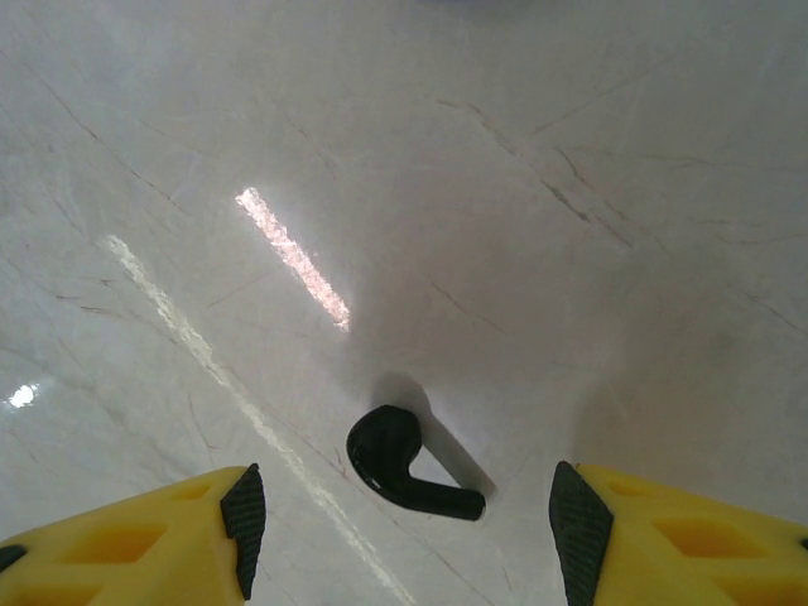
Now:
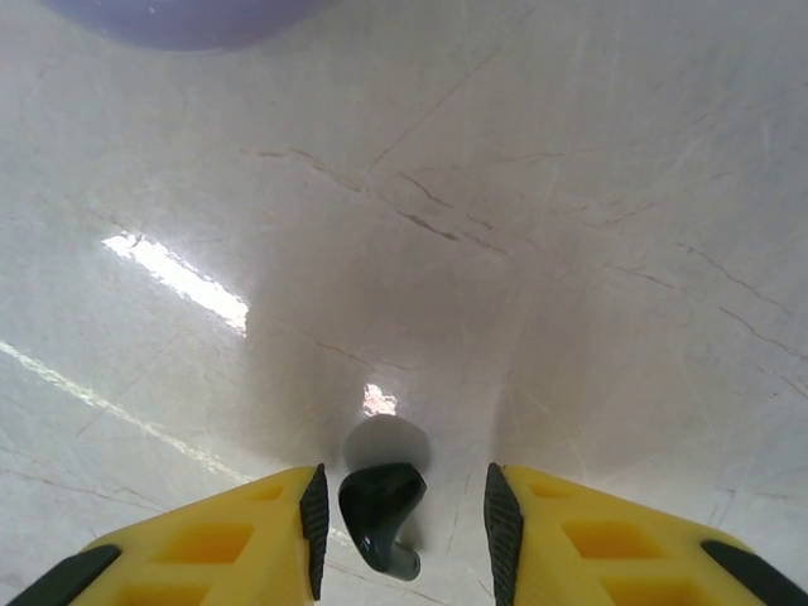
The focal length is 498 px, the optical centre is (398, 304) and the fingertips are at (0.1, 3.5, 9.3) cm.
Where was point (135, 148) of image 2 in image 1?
[340, 73]
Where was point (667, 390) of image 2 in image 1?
[757, 434]
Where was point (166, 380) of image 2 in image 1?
[293, 280]
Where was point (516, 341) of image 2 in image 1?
[616, 335]
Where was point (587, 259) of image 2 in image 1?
[711, 274]
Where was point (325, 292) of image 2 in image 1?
[453, 238]
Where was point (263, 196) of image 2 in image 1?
[429, 138]
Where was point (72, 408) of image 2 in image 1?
[214, 281]
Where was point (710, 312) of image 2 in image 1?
out of view
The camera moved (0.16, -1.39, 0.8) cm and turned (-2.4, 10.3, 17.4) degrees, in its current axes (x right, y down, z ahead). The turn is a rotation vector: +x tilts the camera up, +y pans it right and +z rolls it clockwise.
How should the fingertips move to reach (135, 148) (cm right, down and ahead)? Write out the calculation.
Same point in image 1: (340, 73)
Lens distortion: small
Without the rotation = (340, 73) rotated by (2.4, -10.3, -17.4) degrees = (169, 79)
Parallax in y = 79 − 148 = -69 px
Pixels from centre = 79 − 304 = -225 px
Depth = (focal length × move down − pixels from centre × move ahead) / parallax = (498 × (-1.39) − (-225) × 0.8) / (-69) = (-692.22 − (-180)) / (-69) = -512.22 / (-69) = 7.4 cm
Right of the camera = (x − centre x) × depth / focal length = (135 − 398) × 7.4 / 498 = -3.9 cm
Down from the camera = (y − centre y) × depth / focal length = (148 − 304) × 7.4 / 498 = -2.3 cm
Offset = (right, down, depth) − fingertips = (-3.9, -2.3, 7.4) − (0.1, 3.5, 9.3) = (-4.0, -5.8, -1.9) cm
If I closed now, would that point be between the fingertips? no
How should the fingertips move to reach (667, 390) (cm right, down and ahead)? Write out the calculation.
Same point in image 1: (757, 434)
Lens distortion: small
Without the rotation = (757, 434) rotated by (2.4, -10.3, -17.4) degrees = (651, 312)
Parallax in y = 312 − 390 = -78 px
Pixels from centre = 312 − 304 = 8 px
Depth = (focal length × move down − pixels from centre × move ahead) / parallax = (498 × (-1.39) − 8 × 0.8) / (-78) = (-692.22 − 6.4) / (-78) = -698.62 / (-78) = 9.0 cm
Right of the camera = (x − centre x) × depth / focal length = (667 − 398) × 9.0 / 498 = 4.9 cm
Down from the camera = (y − centre y) × depth / focal length = (390 − 304) × 9.0 / 498 = 1.6 cm
Offset = (right, down, depth) − fingertips = (4.9, 1.6, 9.0) − (0.1, 3.5, 9.3) = (4.8, -1.9, -0.3) cm
If I closed now, would that point be between the fingertips? no
